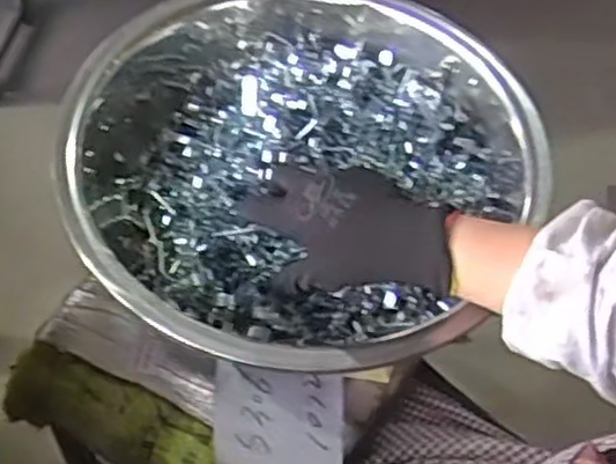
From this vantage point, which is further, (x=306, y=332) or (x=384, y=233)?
(x=306, y=332)

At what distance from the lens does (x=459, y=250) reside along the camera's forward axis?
52.0 centimetres

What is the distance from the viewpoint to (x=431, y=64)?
0.786 metres

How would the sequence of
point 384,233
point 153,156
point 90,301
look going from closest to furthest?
point 384,233
point 90,301
point 153,156

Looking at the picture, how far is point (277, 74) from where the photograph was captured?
0.712 metres

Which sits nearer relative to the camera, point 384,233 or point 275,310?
point 384,233

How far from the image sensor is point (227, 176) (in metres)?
0.671

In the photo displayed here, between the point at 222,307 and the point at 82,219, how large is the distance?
12.4cm

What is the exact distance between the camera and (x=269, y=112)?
0.698 meters

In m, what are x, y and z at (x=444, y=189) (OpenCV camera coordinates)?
(0.115, -0.036, 0.692)

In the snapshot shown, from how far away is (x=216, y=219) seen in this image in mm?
632

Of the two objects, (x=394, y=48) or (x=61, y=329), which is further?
(x=394, y=48)

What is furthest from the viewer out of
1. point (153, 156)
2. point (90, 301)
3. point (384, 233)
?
point (153, 156)

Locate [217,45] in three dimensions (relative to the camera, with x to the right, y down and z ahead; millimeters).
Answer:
(-91, -187, 806)

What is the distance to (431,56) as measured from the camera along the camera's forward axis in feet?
2.558

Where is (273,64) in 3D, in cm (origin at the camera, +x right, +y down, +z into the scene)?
(-3.2, -15.4, 74.0)

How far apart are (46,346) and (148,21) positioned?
0.299m

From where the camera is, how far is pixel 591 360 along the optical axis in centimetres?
49.3

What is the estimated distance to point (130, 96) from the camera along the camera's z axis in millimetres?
790

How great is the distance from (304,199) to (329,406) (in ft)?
0.578

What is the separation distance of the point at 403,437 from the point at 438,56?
0.359 meters

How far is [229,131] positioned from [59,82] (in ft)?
4.021

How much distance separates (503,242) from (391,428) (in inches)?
8.34
